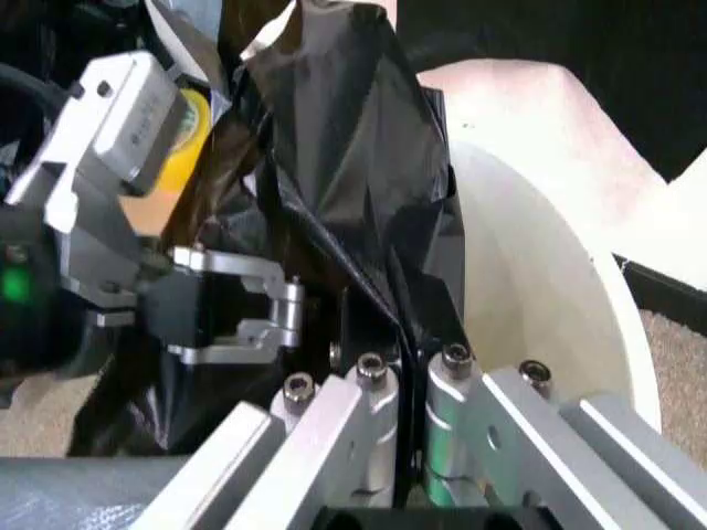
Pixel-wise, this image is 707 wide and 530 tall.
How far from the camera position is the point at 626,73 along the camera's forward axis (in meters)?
0.270

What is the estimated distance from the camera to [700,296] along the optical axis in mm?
387

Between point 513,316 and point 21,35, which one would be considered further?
point 21,35

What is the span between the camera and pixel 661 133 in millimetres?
267

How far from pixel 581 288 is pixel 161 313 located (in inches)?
8.32

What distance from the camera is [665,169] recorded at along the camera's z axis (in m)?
0.277

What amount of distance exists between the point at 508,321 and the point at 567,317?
5.1 cm

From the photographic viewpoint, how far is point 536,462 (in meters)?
0.066

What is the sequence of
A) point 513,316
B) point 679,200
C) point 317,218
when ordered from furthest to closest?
point 679,200, point 513,316, point 317,218

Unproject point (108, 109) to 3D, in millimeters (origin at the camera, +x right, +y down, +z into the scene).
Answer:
(-98, -47, 145)

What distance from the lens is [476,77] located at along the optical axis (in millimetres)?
375

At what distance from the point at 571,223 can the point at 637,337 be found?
52mm

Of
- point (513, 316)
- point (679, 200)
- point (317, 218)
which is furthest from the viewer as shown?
point (679, 200)

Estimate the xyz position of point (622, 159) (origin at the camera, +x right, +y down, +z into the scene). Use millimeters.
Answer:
(266, -77, 345)

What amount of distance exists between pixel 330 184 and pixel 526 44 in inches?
11.14

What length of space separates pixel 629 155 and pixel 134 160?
0.409m

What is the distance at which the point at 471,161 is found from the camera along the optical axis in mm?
225

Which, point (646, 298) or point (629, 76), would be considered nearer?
point (629, 76)

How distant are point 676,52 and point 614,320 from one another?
171 millimetres

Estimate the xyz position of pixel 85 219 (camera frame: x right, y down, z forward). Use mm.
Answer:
(-102, -13, 137)

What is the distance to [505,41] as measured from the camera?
317 millimetres

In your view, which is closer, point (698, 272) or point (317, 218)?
point (317, 218)

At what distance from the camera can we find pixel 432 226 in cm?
13.6
